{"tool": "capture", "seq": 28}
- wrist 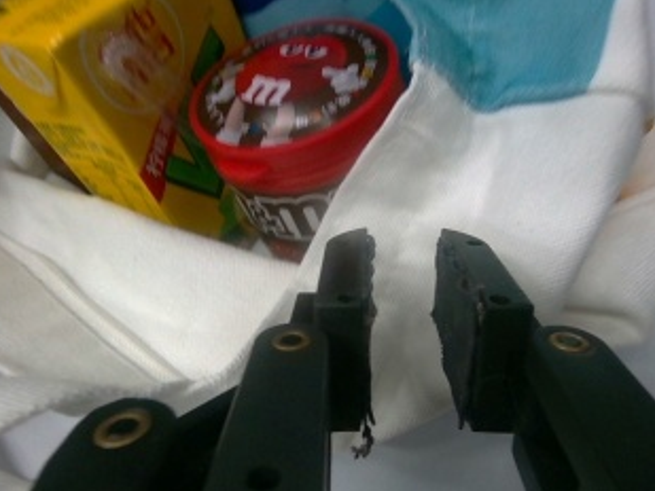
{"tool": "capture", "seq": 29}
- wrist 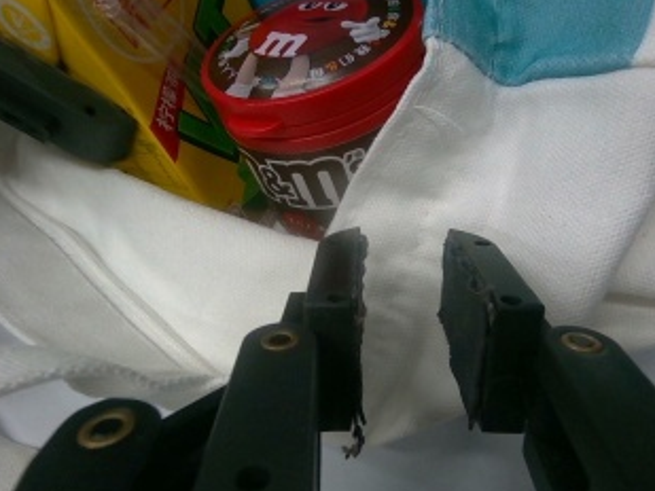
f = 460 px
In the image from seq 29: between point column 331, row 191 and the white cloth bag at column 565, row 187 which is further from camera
Point column 331, row 191.
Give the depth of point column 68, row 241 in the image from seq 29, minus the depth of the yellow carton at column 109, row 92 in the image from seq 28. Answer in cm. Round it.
4 centimetres.
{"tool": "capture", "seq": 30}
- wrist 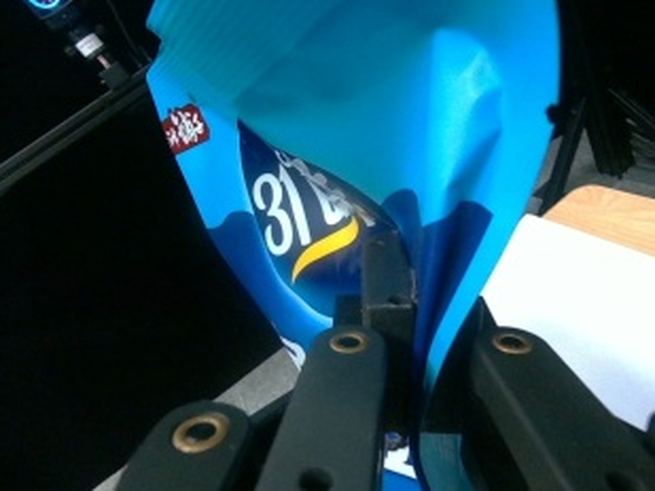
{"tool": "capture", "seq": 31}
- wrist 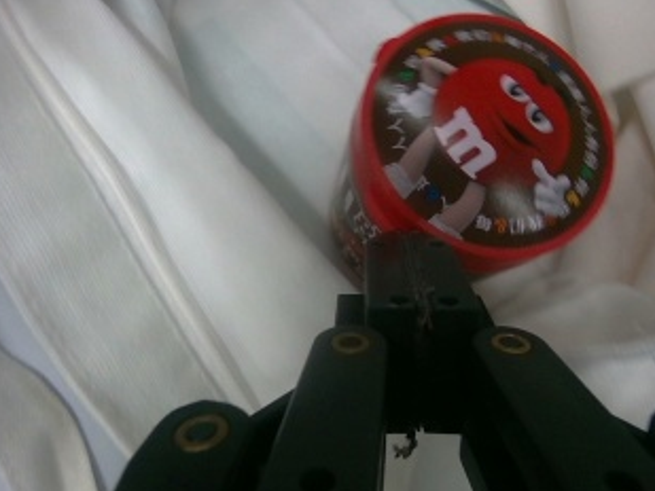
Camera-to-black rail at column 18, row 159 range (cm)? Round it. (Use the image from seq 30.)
94 centimetres.
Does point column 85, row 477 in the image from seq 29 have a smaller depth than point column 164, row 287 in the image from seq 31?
Yes.
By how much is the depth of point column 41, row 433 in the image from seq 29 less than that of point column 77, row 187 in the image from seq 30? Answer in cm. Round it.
84 centimetres.
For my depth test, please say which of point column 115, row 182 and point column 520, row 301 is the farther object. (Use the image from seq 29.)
Point column 115, row 182.
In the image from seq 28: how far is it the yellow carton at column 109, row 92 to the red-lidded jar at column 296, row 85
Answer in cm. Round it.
6 centimetres.
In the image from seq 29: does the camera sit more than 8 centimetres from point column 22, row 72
Yes.
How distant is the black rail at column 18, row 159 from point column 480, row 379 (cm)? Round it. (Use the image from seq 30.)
109 centimetres.
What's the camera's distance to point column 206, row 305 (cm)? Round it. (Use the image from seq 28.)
13 centimetres.
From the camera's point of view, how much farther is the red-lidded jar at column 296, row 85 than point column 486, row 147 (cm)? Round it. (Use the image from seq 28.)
4 centimetres.
